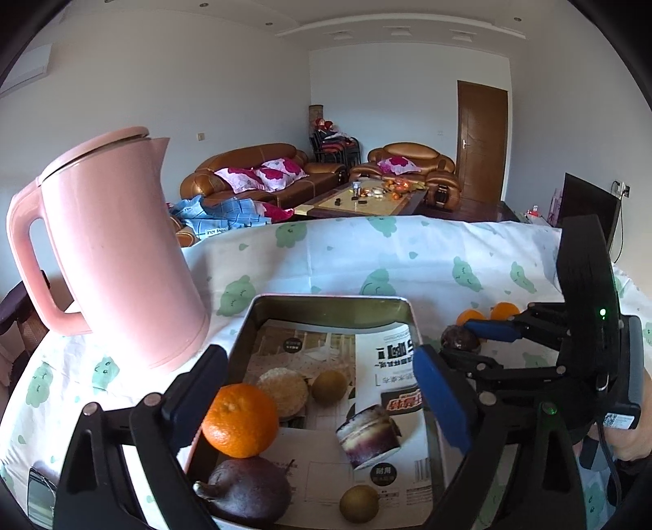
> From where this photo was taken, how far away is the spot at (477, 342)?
0.180 m
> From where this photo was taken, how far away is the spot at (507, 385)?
0.113 m
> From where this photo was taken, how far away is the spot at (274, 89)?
2.895 m
